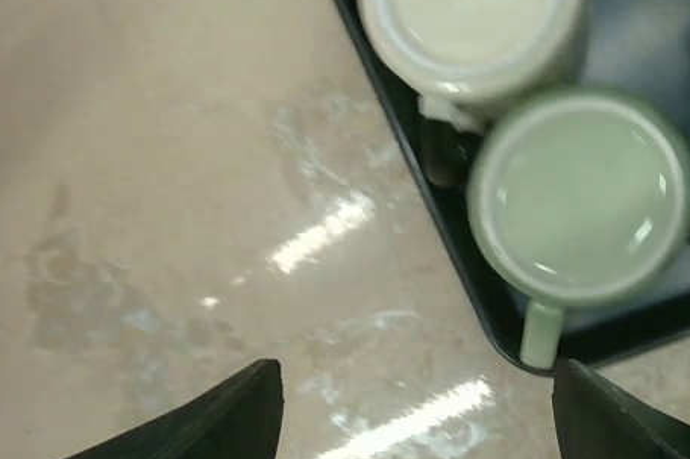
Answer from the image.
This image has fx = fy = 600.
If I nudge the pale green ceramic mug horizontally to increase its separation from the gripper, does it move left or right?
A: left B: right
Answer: B
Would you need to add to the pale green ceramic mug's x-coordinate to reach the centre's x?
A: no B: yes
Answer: A
